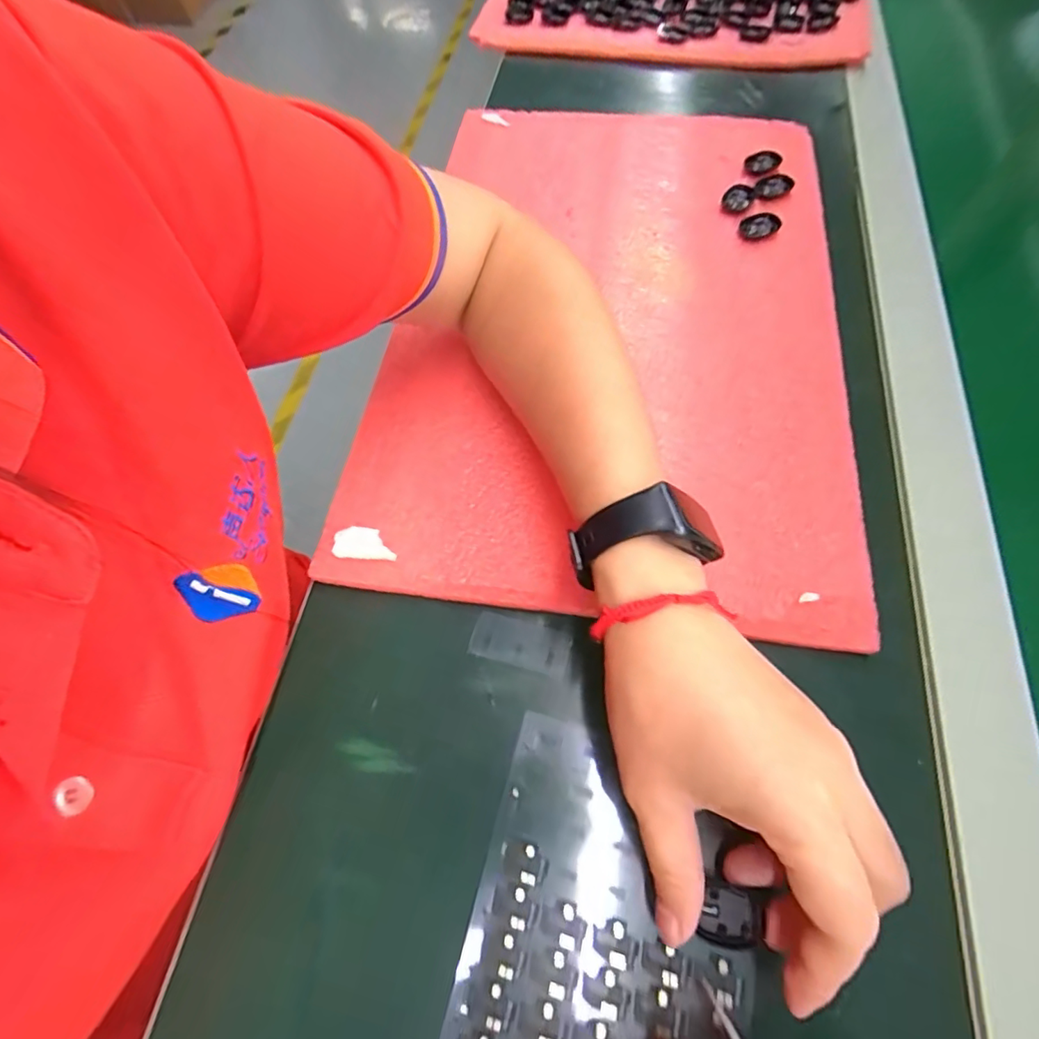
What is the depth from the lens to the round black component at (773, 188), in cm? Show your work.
Opposite edges: (754, 193), (793, 180)
Actual size across the view ≈ 3.0 cm
Apparent size = √((793 − 754)² + (193 − 180)²) = 41 px
Focal length ≈ 540 px
Distance = focal length × actual size / apparent size = 540 × 3.0 / 41 = 39.5 cm
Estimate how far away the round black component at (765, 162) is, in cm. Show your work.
Opposite edges: (744, 170), (781, 156)
Actual size across the view ≈ 2.9 cm
Apparent size = √((781 − 744)² + (170 − 156)²) = 40 px
Distance = focal length × actual size / apparent size = 540 × 2.9 / 40 = 39.1 cm
